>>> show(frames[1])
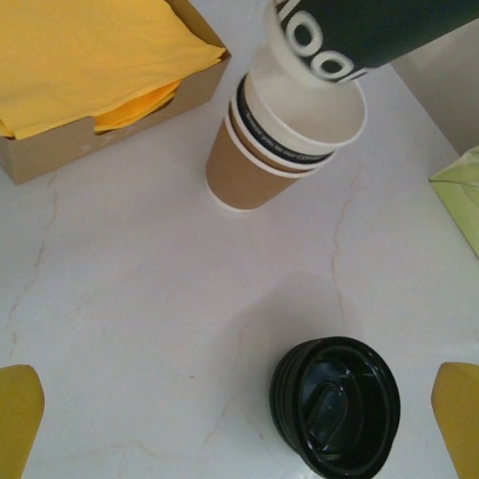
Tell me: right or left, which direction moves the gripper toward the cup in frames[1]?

right

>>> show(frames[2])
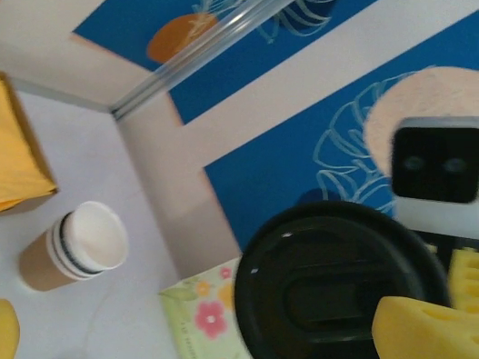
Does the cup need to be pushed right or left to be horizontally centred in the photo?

right

